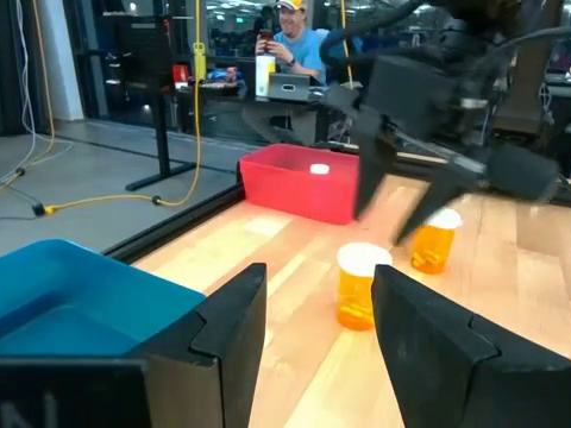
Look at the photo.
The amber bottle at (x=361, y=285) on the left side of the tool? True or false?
False

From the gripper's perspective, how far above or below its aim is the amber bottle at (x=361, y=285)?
You need 105 mm down.

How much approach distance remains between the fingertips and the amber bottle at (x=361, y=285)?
181 mm forward.

